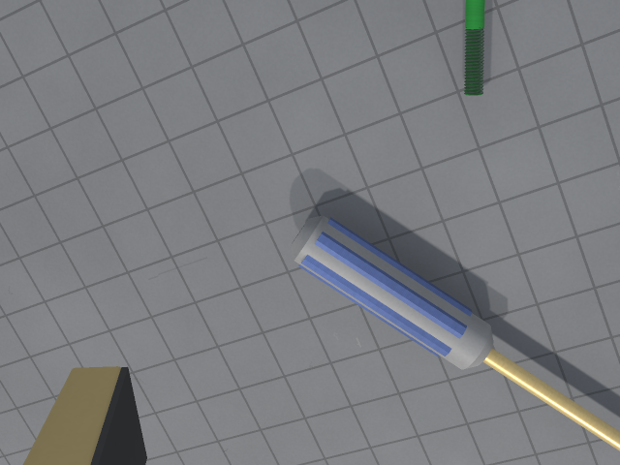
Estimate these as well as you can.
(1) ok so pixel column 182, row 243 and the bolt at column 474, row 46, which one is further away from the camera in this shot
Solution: pixel column 182, row 243
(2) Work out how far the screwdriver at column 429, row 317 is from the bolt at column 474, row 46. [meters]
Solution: 0.072 m
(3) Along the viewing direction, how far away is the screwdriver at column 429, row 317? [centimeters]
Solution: 21.0 cm
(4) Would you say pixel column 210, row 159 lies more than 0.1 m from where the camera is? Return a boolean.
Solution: true
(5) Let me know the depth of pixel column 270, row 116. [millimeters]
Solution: 215 mm
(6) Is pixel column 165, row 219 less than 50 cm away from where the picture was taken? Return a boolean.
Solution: true
